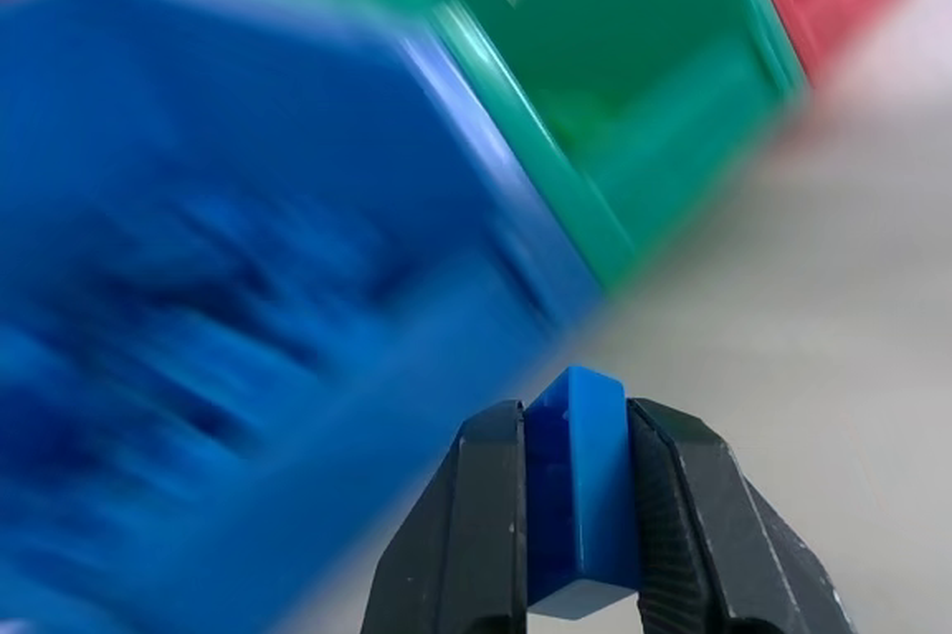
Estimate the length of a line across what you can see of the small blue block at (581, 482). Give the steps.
True span ≈ 3.3 cm
Opposite edges: (579, 367), (584, 616)
Span in the image = √((584 − 579)² + (616 − 367)²) = 249 px
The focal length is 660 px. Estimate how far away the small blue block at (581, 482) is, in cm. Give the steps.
Depth = focal length × true span ÷ span in the image = 660 × 3.3 ÷ 249 = 8.7 cm
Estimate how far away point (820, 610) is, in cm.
6.0
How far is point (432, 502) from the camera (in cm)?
7.0
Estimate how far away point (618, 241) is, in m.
0.158
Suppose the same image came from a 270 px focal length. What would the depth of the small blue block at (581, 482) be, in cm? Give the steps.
Depth = focal length × true span ÷ span in the image = 270 × 3.3 ÷ 249 = 3.6 cm
